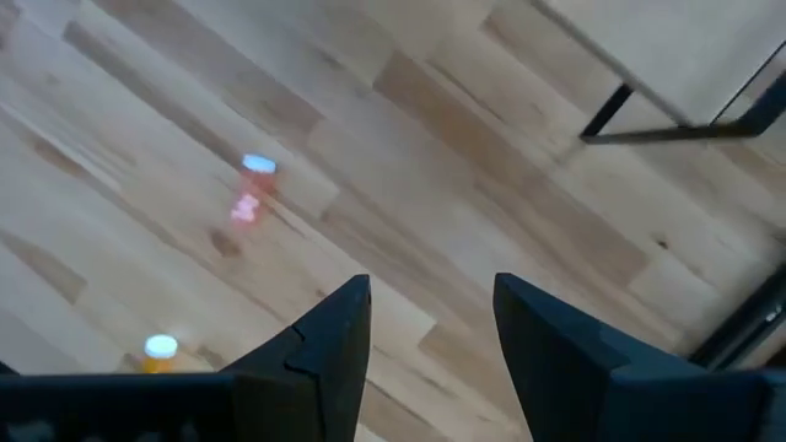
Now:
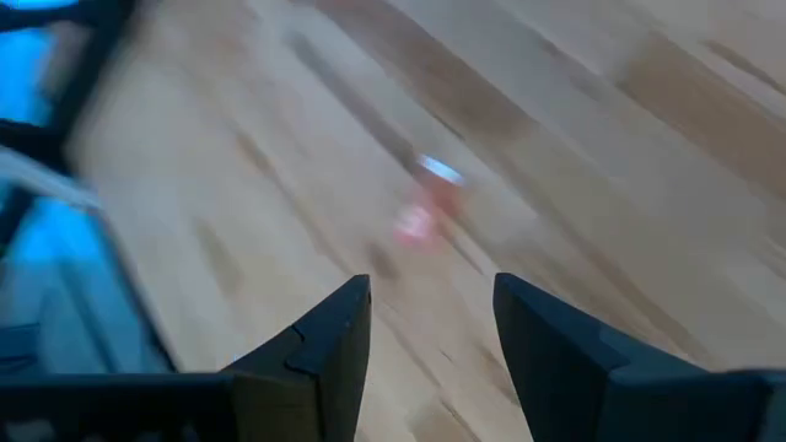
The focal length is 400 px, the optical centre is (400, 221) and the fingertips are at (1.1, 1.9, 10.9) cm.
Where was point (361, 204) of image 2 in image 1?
[196, 199]
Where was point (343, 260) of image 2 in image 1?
[191, 250]
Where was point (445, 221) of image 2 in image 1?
[272, 204]
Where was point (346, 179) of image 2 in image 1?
[177, 178]
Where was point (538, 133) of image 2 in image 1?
[324, 124]
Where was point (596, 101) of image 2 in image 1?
[365, 102]
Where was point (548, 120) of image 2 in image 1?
[332, 115]
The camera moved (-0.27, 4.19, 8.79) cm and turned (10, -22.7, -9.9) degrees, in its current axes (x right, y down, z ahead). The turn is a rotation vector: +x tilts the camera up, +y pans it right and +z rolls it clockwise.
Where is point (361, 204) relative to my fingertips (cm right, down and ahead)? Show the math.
Same point in image 1: (196, 199)
Lens distortion: small
With the camera's turn undone = (196, 199) rotated by (-10, 22.7, 9.9) degrees = (370, 250)
Parallax in y = 250 − 204 = 46 px
Pixels from centre = 250 − 221 = 29 px
Depth = (focal length × move down − pixels from centre × move ahead) / parallax = (400 × 4.19 − 29 × 8.79) / 46 = (1676 − 254.91) / 46 = 1421.09 / 46 = 30.9 cm
Right of the camera = (x − centre x) × depth / focal length = (361 − 400) × 30.9 / 400 = -3.0 cm
Down from the camera = (y − centre y) × depth / focal length = (204 − 221) × 30.9 / 400 = -1.3 cm
Offset = (right, down, depth) − fingertips = (-3.0, -1.3, 30.9) − (1.1, 1.9, 10.9) = (-4.1, -3.2, 20.0) cm
Between the fingers? no
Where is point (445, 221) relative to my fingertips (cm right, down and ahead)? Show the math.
Same point in image 1: (272, 204)
Lens distortion: small
With the camera's turn undone = (272, 204) rotated by (-10, 22.7, 9.9) degrees = (433, 266)
Parallax in y = 266 − 221 = 45 px
Pixels from centre = 266 − 221 = 45 px
Depth = (focal length × move down − pixels from centre × move ahead) / parallax = (400 × 4.19 − 45 × 8.79) / 45 = (1676 − 395.55) / 45 = 1280.45 / 45 = 28.5 cm
Right of the camera = (x − centre x) × depth / focal length = (445 − 400) × 28.5 / 400 = 3.2 cm
Down from the camera = (y − centre y) × depth / focal length = (221 − 221) × 28.5 / 400 = 0.0 cm
Offset = (right, down, depth) − fingertips = (3.2, 0.0, 28.5) − (1.1, 1.9, 10.9) = (2.1, -1.9, 17.6) cm
Between the fingers? no
